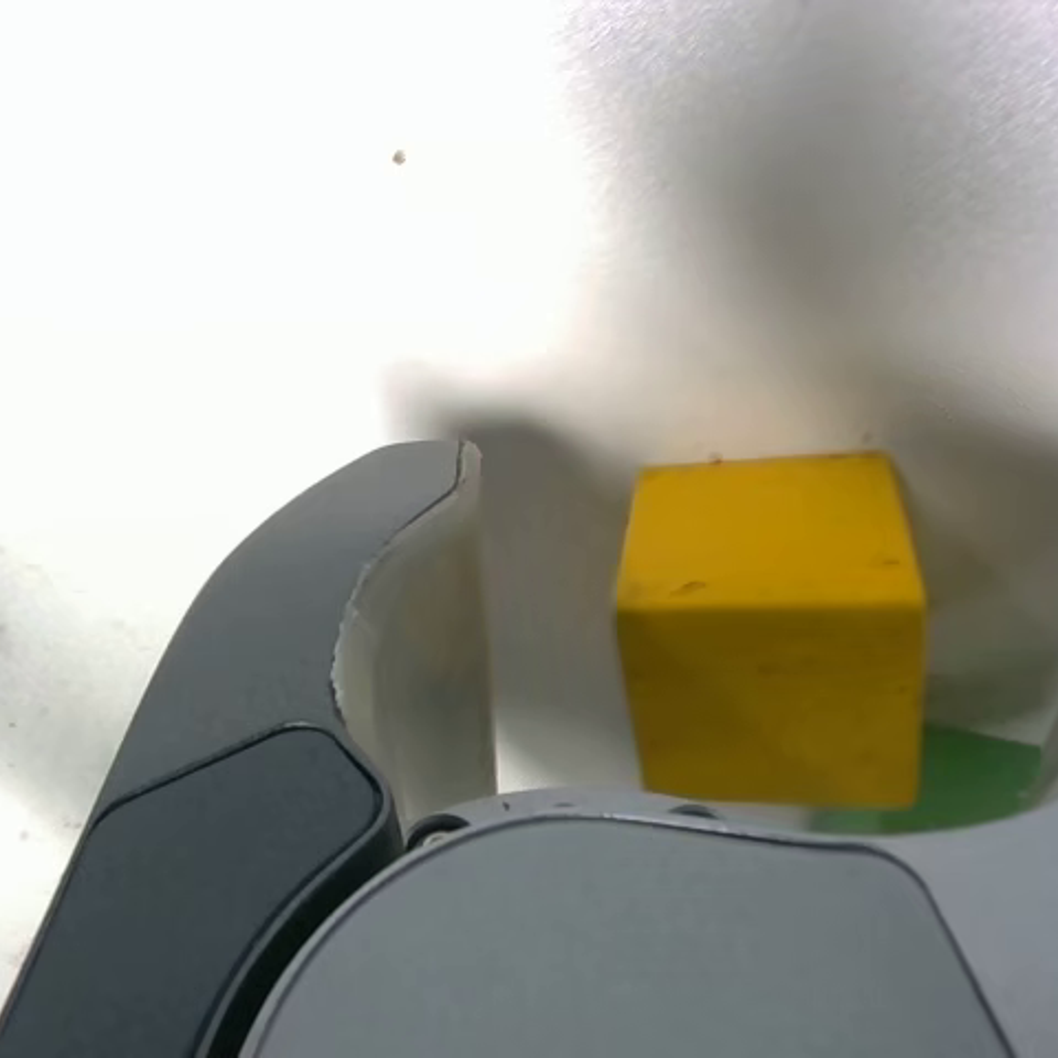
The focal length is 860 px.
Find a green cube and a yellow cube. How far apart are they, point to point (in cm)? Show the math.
Green cube: at (951, 772), depth: about 16.0 cm
Yellow cube: at (774, 629), depth: about 11.7 cm
Gap across the image: about 5.8 cm
Depth gap = 16.0 - 11.7 = 4.3 cm
Straight-line distance = sqrt(gap across the image^2 + depth gap^2) = sqrt(5.8^2 + 4.3^2) = 7.2 cm
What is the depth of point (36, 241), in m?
0.158
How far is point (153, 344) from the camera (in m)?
0.164
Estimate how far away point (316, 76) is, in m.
0.130
